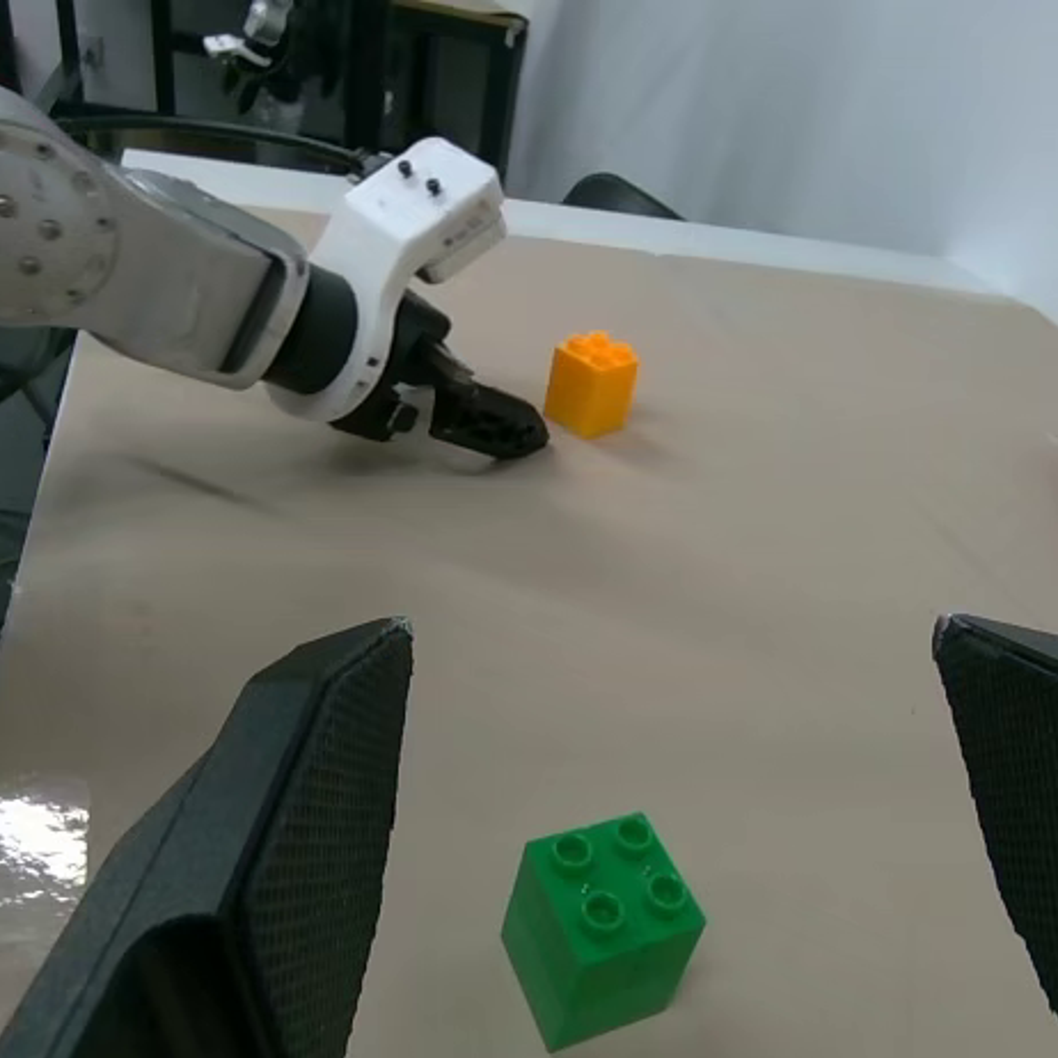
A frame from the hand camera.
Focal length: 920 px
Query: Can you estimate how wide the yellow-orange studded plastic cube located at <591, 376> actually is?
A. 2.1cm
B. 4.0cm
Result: B
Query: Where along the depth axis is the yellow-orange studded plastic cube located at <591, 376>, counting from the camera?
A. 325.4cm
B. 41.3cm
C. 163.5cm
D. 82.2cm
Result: B
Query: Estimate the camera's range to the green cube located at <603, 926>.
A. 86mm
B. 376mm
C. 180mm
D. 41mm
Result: C
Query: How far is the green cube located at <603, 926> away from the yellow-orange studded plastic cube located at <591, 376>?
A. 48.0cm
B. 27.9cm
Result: B
